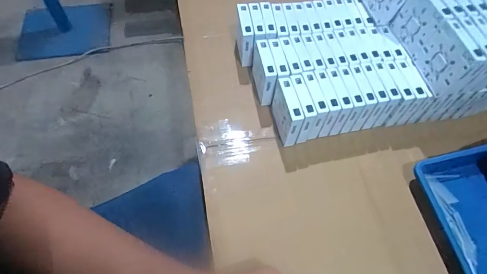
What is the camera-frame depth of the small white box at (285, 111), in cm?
56.1
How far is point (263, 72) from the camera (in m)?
0.59
